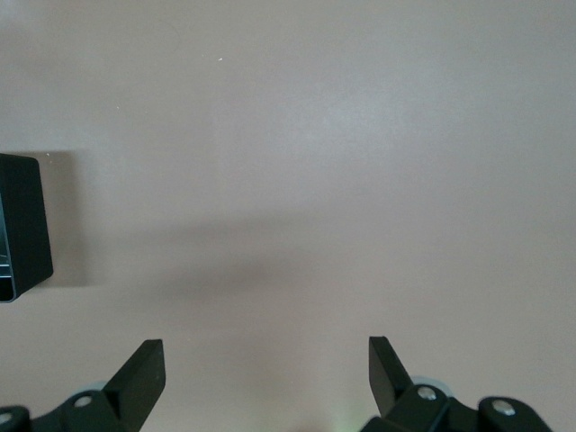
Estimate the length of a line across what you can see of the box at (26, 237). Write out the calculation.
Real size ≈ 22.3 cm
Opposite edges: (26, 157), (26, 291)
Size in pixels = 291 − 157 = 134 px
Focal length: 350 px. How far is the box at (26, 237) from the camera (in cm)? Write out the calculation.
Depth = focal length × real size / size in pixels = 350 × 22.3 / 134 = 58.2 cm
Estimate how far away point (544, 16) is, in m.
0.56
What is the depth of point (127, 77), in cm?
59.1
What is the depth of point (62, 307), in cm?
66.2
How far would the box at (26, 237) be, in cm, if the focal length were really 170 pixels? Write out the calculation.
Depth = focal length × real size / size in pixels = 170 × 22.3 / 134 = 28.3 cm
